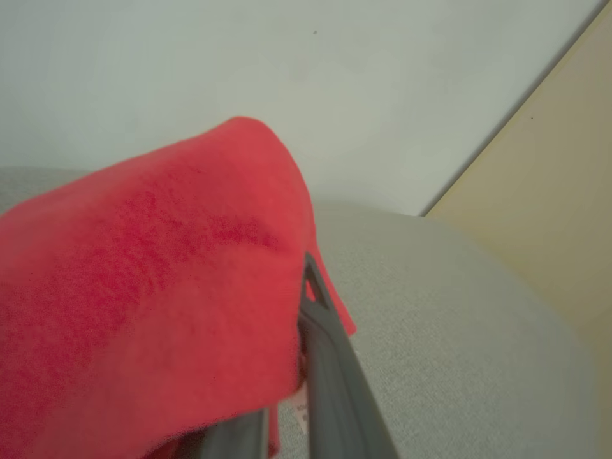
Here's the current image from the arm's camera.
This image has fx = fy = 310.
- camera range to the spot at (202, 104): 0.409 m
- lens-to-spot at (30, 62) distance: 0.288 m
- viewer distance to the spot at (387, 74): 0.504 m
- depth reading for the spot at (83, 127): 0.358 m
- the spot at (47, 102) depth from viewpoint: 0.322 m
- nearer of the spot at (343, 57) and the spot at (90, 31): The spot at (90, 31)
- dist the spot at (202, 104) to the spot at (83, 127): 0.145 m
